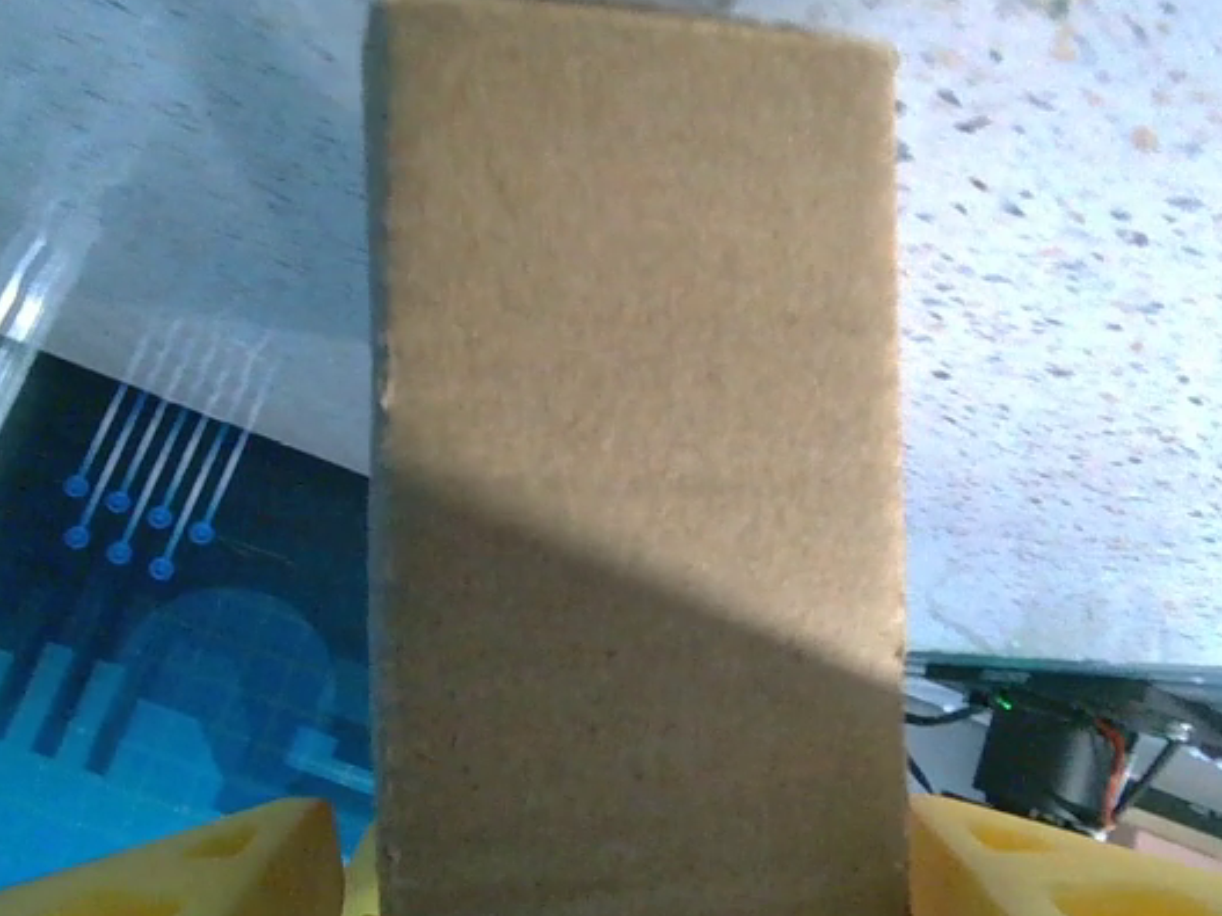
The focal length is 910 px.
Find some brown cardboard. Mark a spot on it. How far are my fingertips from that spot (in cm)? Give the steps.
Where the fingertips would meet: pixel (608, 842), depth ≈ 9.3 cm
Brown cardboard: pixel (641, 634), depth ≈ 7.2 cm
Ahead = object depth - fingertip depth = 7.2 - 9.3 = -2.1 cm
Right of the fingertips ≈ 0.2 cm
Down from the fingertips ≈ -2.4 cm
Straight-line distance = sqrt(ahead^2 + right^2 + down^2) = sqrt((-2.1)^2 + 0.2^2 + (-2.4)^2) = 3.2 cm
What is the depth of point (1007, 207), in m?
0.127
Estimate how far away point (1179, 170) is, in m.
0.108
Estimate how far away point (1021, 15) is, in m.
0.096
